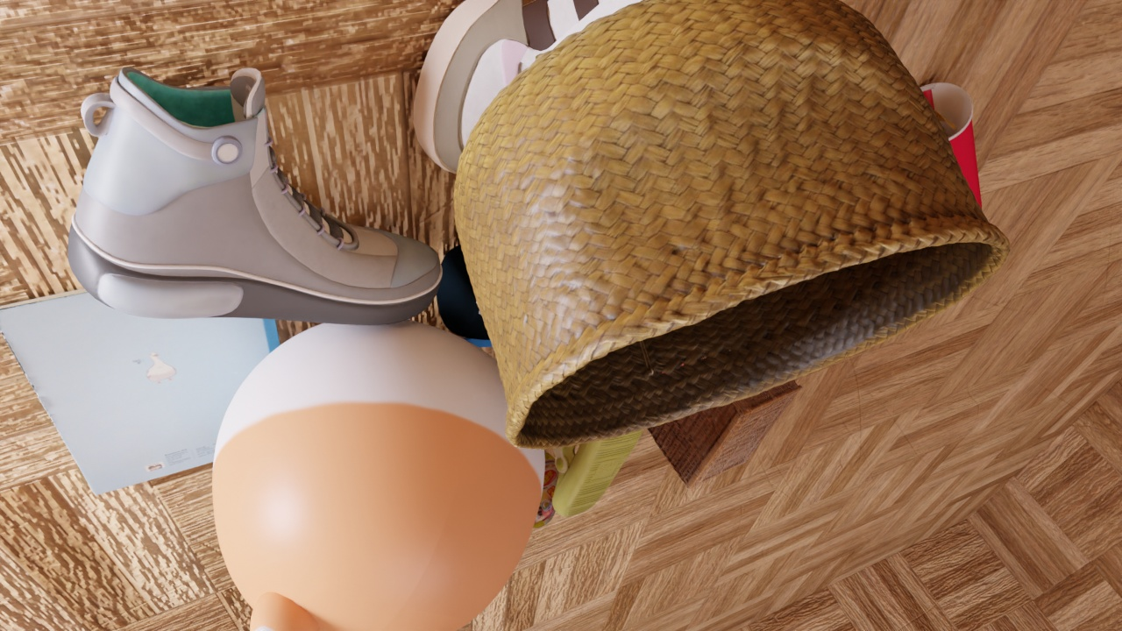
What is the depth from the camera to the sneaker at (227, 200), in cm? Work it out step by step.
Opposite edges: (67, 252), (436, 254)
Real size across the line of sight ~ 24.7 cm
Size in the image = sqrt((436 - 67)**2 + (254 - 252)**2) = 369 px
Focal length ~ 800 px
Depth = focal length * real size / size in the image = 800 * 24.7 / 369 = 53.6 cm
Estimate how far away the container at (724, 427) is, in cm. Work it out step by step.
Opposite edges: (652, 437), (800, 386)
Real size across the line of sight ~ 20.7 cm
Size in the image = sqrt((800 - 652)**2 + (437 - 386)**2) = 157 px
Depth = focal length * real size / size in the image = 800 * 20.7 / 157 = 105.5 cm
